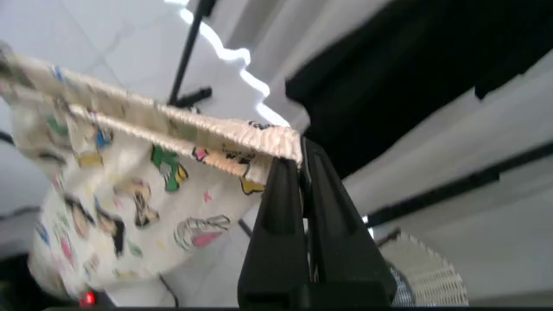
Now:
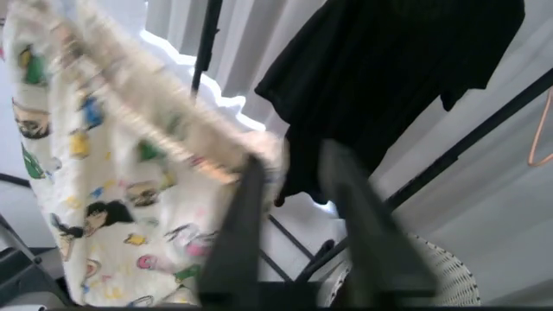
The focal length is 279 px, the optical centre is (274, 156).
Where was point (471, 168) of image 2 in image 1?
hidden
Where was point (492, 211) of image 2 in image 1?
[494, 219]
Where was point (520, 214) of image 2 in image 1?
[523, 228]
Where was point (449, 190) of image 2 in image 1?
hidden
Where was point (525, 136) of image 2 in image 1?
out of view
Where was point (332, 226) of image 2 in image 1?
hidden
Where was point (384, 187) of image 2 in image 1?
[385, 175]
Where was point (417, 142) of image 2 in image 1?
[434, 135]
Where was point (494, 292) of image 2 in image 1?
[470, 292]
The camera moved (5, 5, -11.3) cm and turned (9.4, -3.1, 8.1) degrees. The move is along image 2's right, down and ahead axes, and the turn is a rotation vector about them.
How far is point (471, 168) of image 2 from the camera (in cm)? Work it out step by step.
Same point in image 1: hidden, so can't triangulate
Estimated depth ~ 87.4 cm
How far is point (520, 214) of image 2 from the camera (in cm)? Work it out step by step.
Same point in image 1: (523, 228)
Lens distortion: too large to triangulate
Estimated depth ~ 83.1 cm
